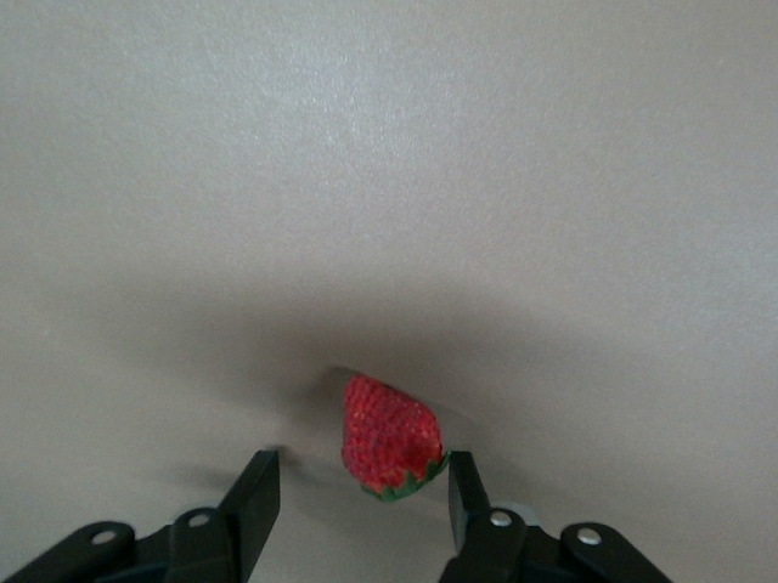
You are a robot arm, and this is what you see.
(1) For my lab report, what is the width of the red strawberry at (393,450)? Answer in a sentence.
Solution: The estimated width of the red strawberry at (393,450) is 0.033m.
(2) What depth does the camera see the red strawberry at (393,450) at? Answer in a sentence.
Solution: By my estimate, the red strawberry at (393,450) is 0.139m from the camera.
